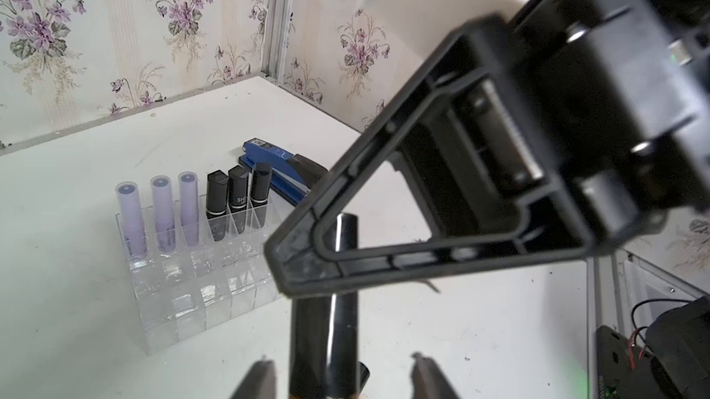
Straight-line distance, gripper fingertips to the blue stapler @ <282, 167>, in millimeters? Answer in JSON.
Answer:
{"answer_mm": 400}
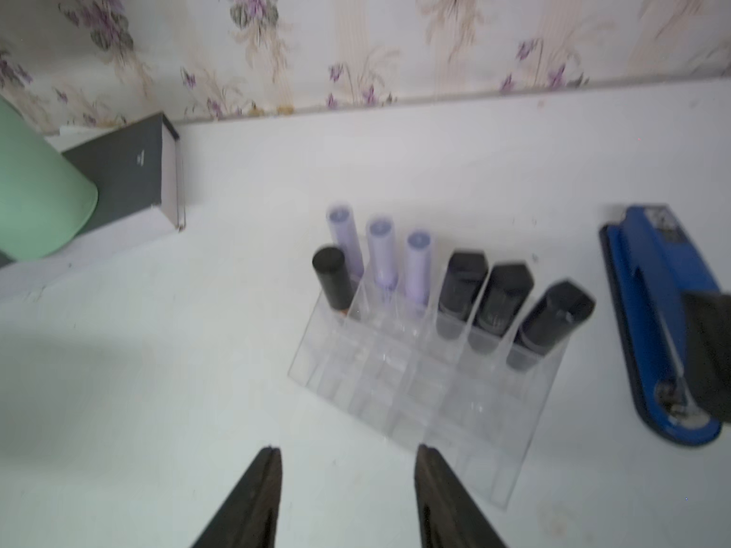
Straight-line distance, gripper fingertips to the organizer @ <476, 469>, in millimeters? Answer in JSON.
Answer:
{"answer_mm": 156}
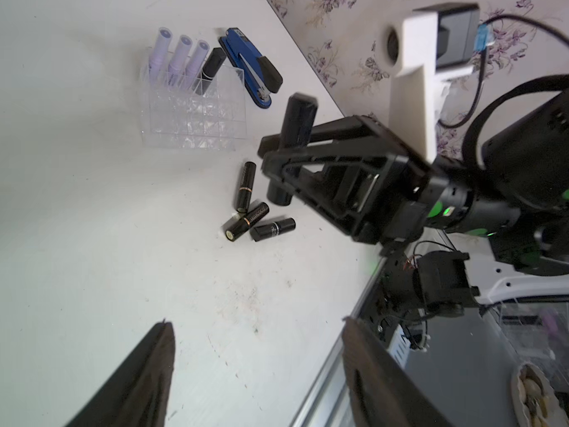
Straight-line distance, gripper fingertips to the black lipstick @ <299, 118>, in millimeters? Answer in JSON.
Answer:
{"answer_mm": 125}
